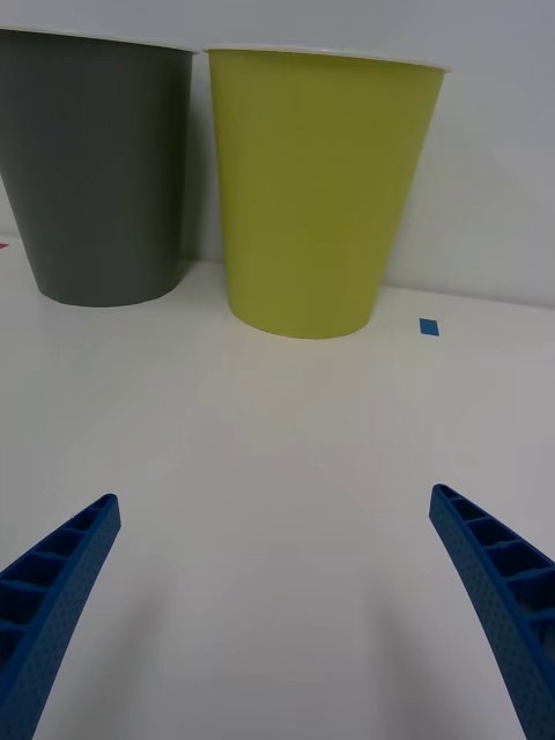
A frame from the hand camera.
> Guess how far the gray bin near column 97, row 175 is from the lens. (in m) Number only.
0.389
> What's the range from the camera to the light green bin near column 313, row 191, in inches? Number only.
14.0
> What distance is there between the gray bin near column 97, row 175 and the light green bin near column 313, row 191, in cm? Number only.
18.9
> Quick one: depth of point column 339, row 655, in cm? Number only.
19.8
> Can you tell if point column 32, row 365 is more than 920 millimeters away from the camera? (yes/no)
no
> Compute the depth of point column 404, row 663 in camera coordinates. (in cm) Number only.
19.7
